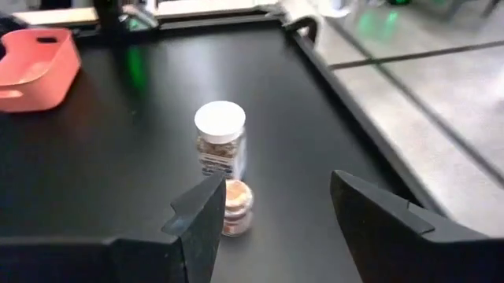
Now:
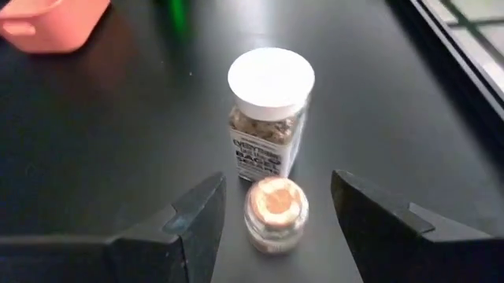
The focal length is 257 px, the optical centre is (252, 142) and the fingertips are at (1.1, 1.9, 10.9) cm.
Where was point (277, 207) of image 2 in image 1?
[232, 196]
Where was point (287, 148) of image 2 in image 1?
[235, 160]
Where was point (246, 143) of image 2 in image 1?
[208, 160]
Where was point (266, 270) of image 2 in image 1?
[231, 251]
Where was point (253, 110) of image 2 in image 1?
[212, 138]
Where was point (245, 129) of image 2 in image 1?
[207, 151]
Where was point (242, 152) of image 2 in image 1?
[206, 168]
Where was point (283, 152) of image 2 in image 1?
[233, 163]
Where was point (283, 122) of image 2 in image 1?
[230, 144]
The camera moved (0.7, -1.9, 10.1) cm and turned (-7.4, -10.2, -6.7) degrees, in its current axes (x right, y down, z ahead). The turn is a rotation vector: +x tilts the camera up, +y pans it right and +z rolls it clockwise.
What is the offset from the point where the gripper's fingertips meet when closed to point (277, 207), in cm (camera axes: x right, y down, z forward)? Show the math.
In image 1: (232, 196)
Lens distortion: small
Without the rotation = (232, 196) rotated by (7.4, 10.2, 6.7) degrees = (274, 162)
Shift in y = 162 - 207 = -45 px
Pixels from centre = 162 - 142 = 20 px
Depth = (focal length * move down - pixels from centre * move ahead) / shift = (257 * (-1.9) - 20 * 10.1) / (-45) = (-488.3 - 202) / (-45) = -690.3 / (-45) = 15.3 cm
Right of the camera = (x - centre x) * depth / focal length = (277 - 252) * 15.3 / 257 = 1.5 cm
Down from the camera = (y - centre y) * depth / focal length = (207 - 142) * 15.3 / 257 = 3.9 cm
From the fingertips = (right, down, depth) - fingertips = (1.5, 3.9, 15.3) - (1.1, 1.9, 10.9) = (0.4, 2.0, 4.4) cm
Between the fingers? no
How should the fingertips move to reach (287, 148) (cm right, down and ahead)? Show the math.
In image 1: (235, 160)
Lens distortion: small
Without the rotation = (235, 160) rotated by (7.4, 10.2, 6.7) degrees = (281, 127)
Shift in y = 127 - 148 = -21 px
Pixels from centre = 127 - 142 = -15 px
Depth = (focal length * move down - pixels from centre * move ahead) / shift = (257 * (-1.9) - (-15) * 10.1) / (-21) = (-488.3 - (-151.5)) / (-21) = -336.8 / (-21) = 16.0 cm
Right of the camera = (x - centre x) * depth / focal length = (287 - 252) * 16.0 / 257 = 2.2 cm
Down from the camera = (y - centre y) * depth / focal length = (148 - 142) * 16.0 / 257 = 0.4 cm
From the fingertips = (right, down, depth) - fingertips = (2.2, 0.4, 16.0) - (1.1, 1.9, 10.9) = (1.1, -1.5, 5.1) cm
Between the fingers? no
